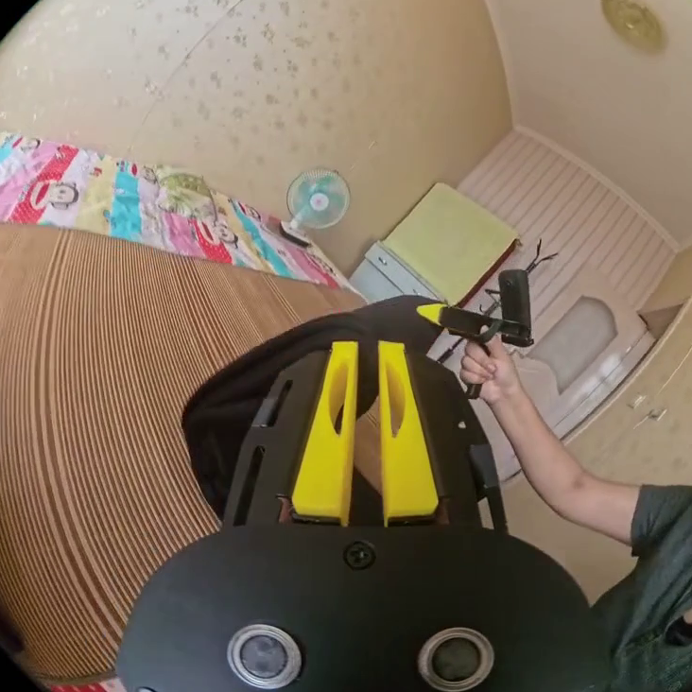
the spot at pixel (394, 202) distance to camera: 8 ft
the spot at pixel (345, 109) z distance from camera: 4 ft
measured depth of the spot at pixel (258, 193): 5 ft
distance camera to the spot at pixel (141, 261): 2 ft
estimated depth of the spot at pixel (492, 195): 8 ft
the spot at pixel (562, 242) camera distance: 7 ft
d(the spot at pixel (492, 195), the spot at pixel (345, 109)): 6 ft
